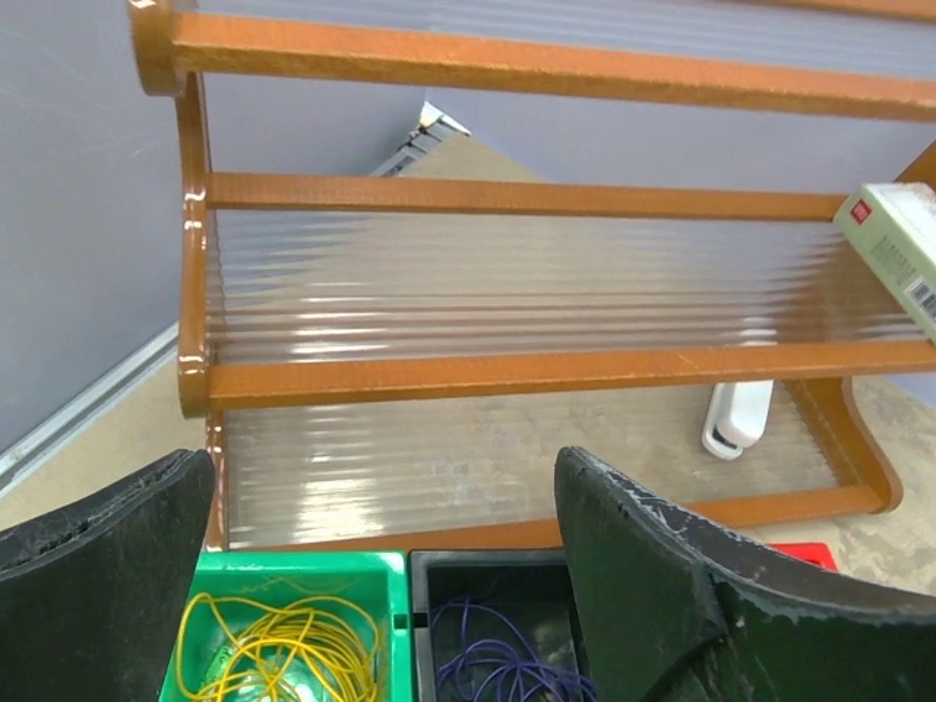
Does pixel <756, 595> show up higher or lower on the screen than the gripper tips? In the photo, pixel <756, 595> appears lower than the gripper tips.
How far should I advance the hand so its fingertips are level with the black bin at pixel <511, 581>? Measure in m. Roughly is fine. About 0.06 metres.
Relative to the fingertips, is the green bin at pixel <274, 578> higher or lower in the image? In the image, the green bin at pixel <274, 578> appears lower than the fingertips.
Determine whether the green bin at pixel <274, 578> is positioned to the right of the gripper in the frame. No.
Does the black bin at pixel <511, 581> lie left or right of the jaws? Right, judging by the image.
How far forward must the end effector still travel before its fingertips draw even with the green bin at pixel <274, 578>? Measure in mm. 48 millimetres along the approach axis.
